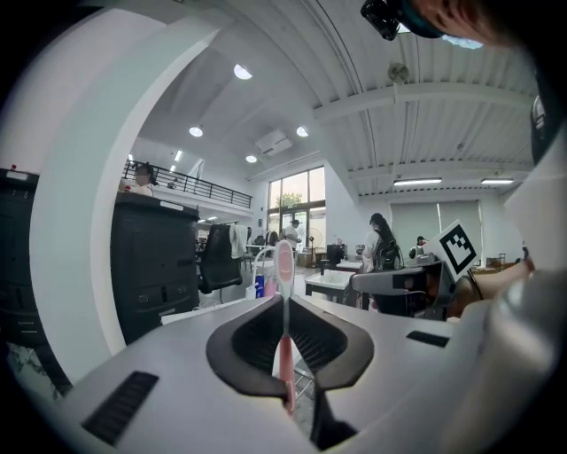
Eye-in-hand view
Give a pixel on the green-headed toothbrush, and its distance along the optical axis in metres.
Green-headed toothbrush not found.
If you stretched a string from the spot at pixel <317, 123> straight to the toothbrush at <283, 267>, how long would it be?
2.03 m.
